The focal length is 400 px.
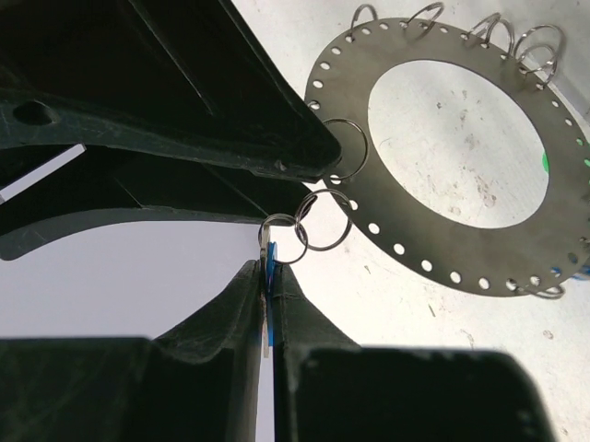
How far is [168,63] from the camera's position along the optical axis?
112 mm

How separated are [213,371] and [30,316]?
685 millimetres

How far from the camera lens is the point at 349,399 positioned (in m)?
0.03

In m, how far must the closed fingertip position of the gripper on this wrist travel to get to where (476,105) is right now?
0.18

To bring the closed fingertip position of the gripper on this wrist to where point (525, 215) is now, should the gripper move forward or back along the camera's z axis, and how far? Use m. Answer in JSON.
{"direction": "forward", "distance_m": 0.095}

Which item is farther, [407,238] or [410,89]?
[410,89]

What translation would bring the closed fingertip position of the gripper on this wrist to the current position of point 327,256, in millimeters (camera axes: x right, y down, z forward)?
(51, 27, 367)

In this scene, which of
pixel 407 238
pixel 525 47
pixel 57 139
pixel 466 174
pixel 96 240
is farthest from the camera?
pixel 96 240

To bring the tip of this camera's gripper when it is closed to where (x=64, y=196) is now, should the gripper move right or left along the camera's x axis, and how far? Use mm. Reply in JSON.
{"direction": "left", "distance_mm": 73}

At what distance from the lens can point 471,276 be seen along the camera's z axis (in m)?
0.13

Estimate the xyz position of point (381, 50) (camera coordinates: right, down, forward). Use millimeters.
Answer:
(33, -66, 154)

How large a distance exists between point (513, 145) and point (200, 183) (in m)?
0.19

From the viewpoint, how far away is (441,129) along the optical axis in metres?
0.28

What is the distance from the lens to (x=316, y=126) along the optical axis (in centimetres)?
11.8

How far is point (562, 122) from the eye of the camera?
17.4cm

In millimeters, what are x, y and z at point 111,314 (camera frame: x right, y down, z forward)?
(-298, 152, 633)

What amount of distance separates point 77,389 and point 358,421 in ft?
0.07

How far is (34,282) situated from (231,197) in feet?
2.00

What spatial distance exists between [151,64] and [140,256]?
2.030 feet

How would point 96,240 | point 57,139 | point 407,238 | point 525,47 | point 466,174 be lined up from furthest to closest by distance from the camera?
point 96,240 → point 466,174 → point 525,47 → point 407,238 → point 57,139

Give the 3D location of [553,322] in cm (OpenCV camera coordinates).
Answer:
(16.4, 6.5, 25.4)

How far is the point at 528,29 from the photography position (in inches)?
8.05

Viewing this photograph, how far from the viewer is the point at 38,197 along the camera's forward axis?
0.455 feet

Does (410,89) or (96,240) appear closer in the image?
(410,89)

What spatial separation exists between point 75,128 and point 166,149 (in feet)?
0.07

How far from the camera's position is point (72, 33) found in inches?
4.13

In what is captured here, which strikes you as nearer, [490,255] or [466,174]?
[490,255]
